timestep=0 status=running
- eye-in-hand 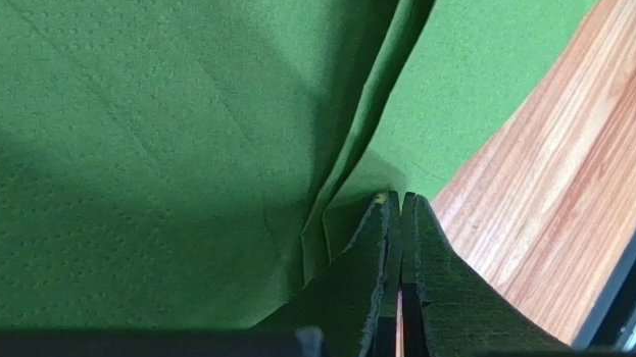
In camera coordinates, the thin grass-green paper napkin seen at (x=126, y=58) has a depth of 10.4 cm.
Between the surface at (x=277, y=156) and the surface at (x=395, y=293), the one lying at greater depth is the surface at (x=277, y=156).
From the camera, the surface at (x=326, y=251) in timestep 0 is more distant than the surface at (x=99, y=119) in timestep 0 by 3.7 cm.
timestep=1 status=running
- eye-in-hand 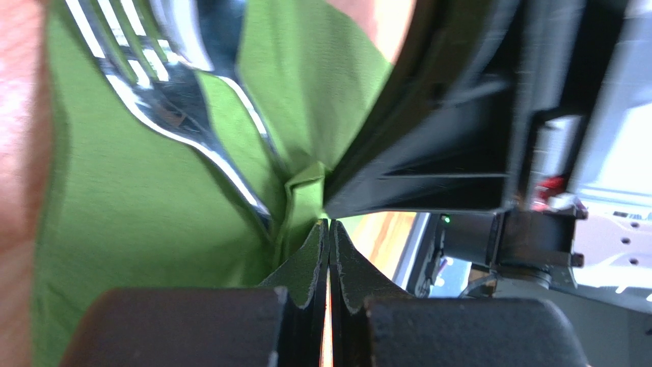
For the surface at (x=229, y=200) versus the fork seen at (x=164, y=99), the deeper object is the surface at (x=229, y=200).
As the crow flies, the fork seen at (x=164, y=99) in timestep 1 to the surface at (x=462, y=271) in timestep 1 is 55.7 cm.
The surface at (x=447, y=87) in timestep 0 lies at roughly 14.3 cm from the camera.
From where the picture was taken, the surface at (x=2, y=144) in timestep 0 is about 9.8 cm away.
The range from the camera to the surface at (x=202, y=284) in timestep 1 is 11.3 cm.
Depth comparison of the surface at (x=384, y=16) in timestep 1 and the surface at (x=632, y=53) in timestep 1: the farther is the surface at (x=384, y=16) in timestep 1.
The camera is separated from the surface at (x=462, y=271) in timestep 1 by 55.1 cm.
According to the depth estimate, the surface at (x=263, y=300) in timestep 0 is 13.8 cm from the camera.
